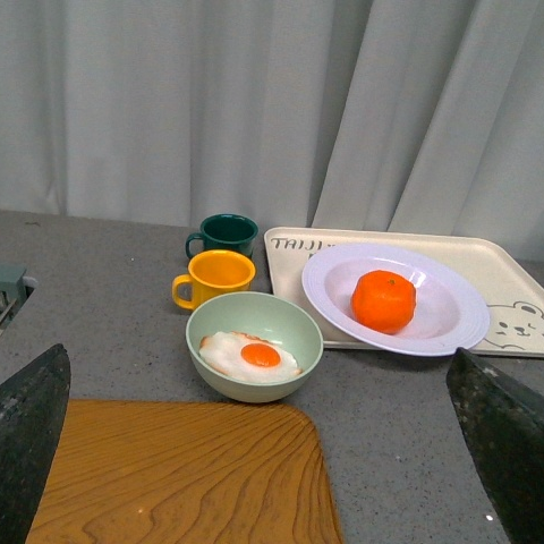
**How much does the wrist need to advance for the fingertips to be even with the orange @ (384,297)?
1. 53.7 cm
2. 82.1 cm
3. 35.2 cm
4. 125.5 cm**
3.

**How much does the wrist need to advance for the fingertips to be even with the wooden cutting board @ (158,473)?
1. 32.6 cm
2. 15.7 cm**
2.

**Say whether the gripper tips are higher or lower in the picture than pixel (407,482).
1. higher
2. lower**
1.

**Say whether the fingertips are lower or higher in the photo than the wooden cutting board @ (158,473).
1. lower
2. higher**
2.

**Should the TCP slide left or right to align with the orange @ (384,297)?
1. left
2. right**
2.

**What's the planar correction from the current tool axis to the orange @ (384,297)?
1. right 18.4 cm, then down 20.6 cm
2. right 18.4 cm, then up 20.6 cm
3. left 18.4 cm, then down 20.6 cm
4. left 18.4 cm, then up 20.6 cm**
1.

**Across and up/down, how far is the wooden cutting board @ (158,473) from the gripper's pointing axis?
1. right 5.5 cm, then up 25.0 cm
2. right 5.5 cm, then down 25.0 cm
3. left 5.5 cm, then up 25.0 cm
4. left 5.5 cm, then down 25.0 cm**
4.

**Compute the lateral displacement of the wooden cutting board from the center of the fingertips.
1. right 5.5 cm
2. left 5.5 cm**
2.

